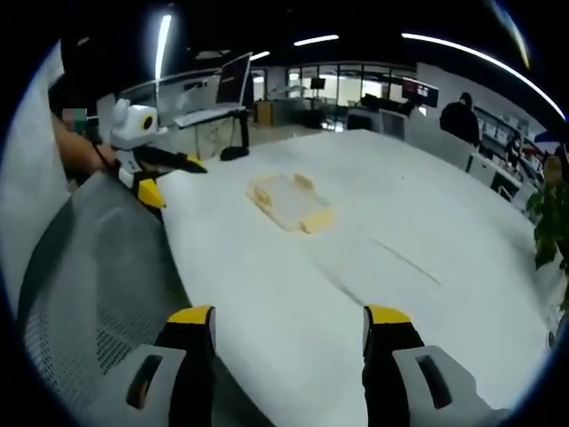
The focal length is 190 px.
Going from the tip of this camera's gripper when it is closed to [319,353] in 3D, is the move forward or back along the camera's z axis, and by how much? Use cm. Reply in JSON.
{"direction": "forward", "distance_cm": 2.8}

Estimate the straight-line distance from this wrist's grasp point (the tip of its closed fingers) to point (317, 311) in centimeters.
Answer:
8.7

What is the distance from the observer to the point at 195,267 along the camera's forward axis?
0.789ft

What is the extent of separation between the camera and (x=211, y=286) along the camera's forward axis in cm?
21.8

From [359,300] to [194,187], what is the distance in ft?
1.42

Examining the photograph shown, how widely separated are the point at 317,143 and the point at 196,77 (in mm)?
5588

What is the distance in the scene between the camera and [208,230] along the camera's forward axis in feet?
0.99

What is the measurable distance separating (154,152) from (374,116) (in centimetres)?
431.0

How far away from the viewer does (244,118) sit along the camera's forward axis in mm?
830

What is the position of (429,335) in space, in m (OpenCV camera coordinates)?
(0.177, 0.145, 0.148)

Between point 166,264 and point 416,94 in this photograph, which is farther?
point 416,94

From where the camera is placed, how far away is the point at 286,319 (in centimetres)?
18.8

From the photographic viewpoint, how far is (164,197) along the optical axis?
1.300 ft

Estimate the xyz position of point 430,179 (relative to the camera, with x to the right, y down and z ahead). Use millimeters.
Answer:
(500, -138, 508)

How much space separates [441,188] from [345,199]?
0.40 meters

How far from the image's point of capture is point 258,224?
1.035 feet

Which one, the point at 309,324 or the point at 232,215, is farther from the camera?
the point at 232,215

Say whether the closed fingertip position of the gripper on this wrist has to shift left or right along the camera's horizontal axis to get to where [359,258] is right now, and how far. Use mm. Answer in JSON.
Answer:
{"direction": "right", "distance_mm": 94}

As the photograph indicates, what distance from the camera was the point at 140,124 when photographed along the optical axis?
7.64 inches

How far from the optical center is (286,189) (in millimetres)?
406

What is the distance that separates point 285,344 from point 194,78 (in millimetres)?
6139

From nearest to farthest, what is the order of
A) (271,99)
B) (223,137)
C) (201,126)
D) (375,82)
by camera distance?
(201,126), (223,137), (375,82), (271,99)

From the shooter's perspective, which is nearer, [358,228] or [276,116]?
[358,228]

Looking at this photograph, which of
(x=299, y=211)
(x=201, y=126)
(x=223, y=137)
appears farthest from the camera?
(x=223, y=137)

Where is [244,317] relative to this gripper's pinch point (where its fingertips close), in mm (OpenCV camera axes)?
(-61, 56, 61)

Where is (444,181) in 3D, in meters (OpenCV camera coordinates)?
(0.574, -0.136, 0.504)

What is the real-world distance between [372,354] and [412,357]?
2.3cm
